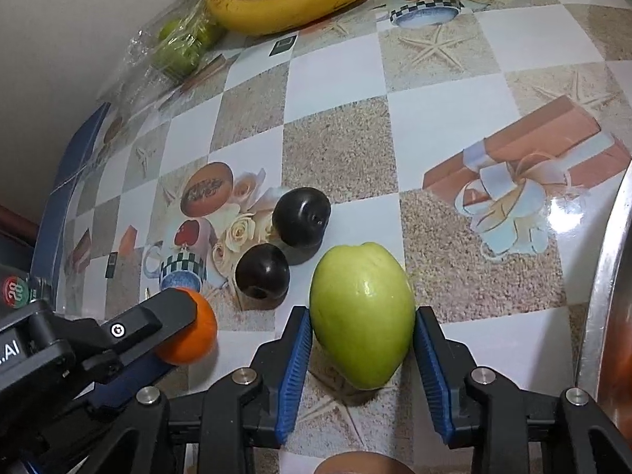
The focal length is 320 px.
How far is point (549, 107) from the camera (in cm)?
13.1
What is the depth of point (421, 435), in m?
0.110
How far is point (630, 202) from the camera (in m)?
0.079
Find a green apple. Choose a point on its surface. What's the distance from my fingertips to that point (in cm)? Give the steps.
Where the fingertips would meet: at (361, 321), depth ≈ 12.9 cm
Green apple: at (361, 294), depth ≈ 10.3 cm
Ahead = object depth − fingertip depth = 10.3 − 12.9 = -2.6 cm
Right of the fingertips ≈ 0.0 cm
Down from the fingertips ≈ -1.7 cm
Distance = √(ahead² + right² + down²) = √((-2.6)² + 0.0² + (-1.7)²) = 3.1 cm
